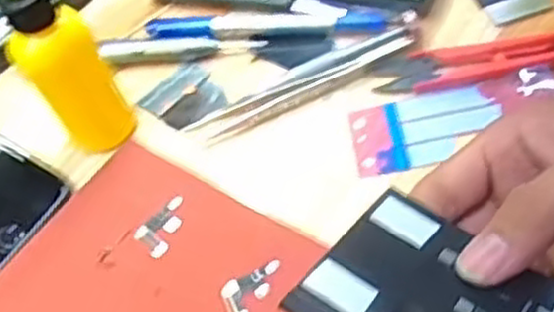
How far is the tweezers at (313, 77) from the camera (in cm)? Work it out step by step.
Opposite edges: (191, 134), (416, 29)
Actual size across the line of sight ≈ 12.9 cm
Size in the image = √((416 − 191)² + (134 − 29)²) = 248 px
Focal length ≈ 780 px
Depth = focal length × actual size / size in the image = 780 × 12.9 / 248 = 40.6 cm
